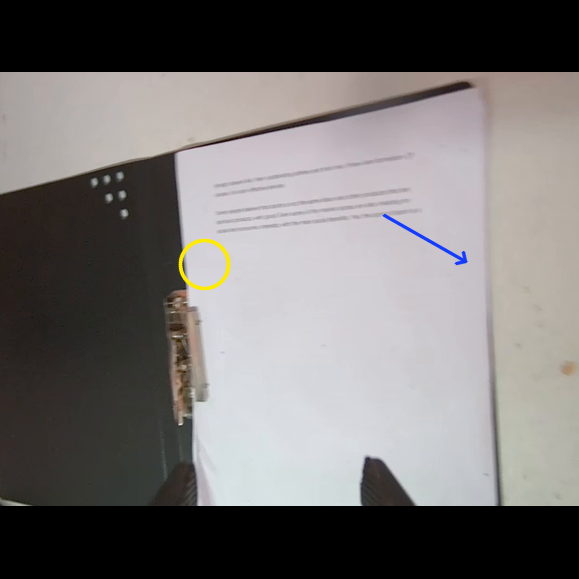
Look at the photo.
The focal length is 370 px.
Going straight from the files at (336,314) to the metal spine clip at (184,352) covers 5.1 inches.
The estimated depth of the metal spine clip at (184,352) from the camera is 11.8 inches.
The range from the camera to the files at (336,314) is 10.1 inches.
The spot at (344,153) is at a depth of 9.5 inches.
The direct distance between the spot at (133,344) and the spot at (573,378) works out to 12.4 inches.
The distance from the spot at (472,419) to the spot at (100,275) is 12.2 inches.
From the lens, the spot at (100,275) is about 12.7 inches away.
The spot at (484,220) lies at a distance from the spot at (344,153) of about 3.7 inches.
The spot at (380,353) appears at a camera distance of 9.8 inches.
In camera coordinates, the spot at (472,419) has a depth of 9.3 inches.
